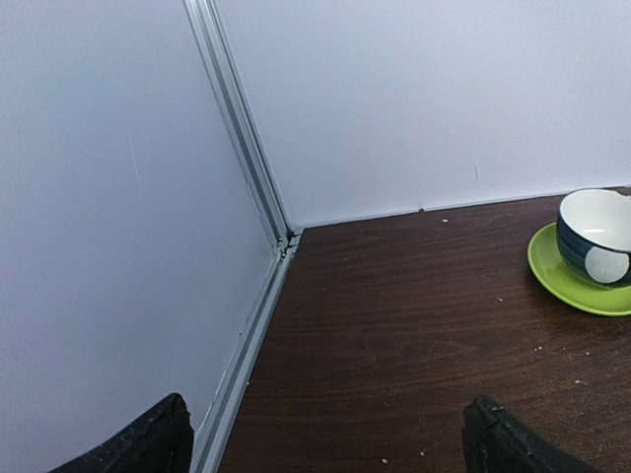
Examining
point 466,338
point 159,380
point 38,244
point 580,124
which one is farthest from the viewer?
point 580,124

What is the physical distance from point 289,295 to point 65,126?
0.941 feet

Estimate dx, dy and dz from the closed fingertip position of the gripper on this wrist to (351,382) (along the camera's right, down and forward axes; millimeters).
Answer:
(22, 59, 164)

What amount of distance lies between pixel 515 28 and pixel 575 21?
9.8 centimetres

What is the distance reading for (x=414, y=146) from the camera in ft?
1.435

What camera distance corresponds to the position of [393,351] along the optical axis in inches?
10.77

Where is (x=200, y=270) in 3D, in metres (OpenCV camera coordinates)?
(-0.127, 0.025, 0.326)

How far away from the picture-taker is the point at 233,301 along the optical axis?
37.3cm

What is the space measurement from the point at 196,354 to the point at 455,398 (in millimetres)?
232

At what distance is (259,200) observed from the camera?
0.486 meters

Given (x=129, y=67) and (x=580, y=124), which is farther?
(x=580, y=124)

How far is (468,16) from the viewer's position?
328 millimetres

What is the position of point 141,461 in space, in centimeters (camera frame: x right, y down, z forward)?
(-4.5, 5.4, 6.2)

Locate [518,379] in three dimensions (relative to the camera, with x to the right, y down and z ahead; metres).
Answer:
(0.149, 0.102, 0.210)

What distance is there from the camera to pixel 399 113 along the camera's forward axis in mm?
417

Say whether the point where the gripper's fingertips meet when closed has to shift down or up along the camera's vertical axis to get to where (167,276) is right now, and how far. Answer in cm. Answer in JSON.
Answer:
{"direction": "up", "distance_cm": 2.6}

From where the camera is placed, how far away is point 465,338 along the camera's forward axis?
261mm

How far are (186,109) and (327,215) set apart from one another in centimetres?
26.8

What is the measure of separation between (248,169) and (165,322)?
0.270m

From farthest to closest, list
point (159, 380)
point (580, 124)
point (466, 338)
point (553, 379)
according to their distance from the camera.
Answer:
point (580, 124) > point (466, 338) > point (159, 380) > point (553, 379)

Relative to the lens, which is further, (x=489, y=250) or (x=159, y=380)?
(x=489, y=250)

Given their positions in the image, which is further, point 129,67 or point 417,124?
point 417,124

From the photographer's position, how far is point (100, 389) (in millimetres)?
179

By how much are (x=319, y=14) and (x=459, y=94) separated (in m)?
0.213

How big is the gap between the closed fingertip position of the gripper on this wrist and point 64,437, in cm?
18.1

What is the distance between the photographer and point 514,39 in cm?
33.1

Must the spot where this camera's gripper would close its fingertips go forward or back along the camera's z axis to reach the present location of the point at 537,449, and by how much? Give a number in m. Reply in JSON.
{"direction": "back", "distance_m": 0.037}
